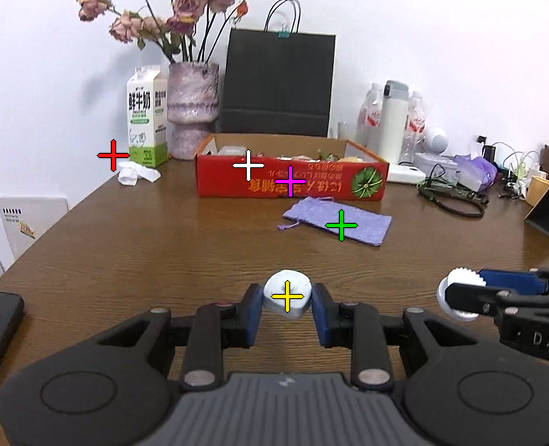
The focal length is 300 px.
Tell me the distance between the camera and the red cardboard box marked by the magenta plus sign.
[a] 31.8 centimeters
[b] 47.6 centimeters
b
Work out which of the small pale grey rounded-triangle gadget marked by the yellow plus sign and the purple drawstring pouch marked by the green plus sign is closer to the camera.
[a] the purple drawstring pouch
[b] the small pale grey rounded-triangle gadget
b
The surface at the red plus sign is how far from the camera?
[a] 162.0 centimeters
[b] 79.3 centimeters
b
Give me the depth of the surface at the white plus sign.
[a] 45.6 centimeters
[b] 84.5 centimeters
a
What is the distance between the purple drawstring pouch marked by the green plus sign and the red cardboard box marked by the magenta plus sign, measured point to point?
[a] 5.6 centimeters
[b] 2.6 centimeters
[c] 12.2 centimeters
c
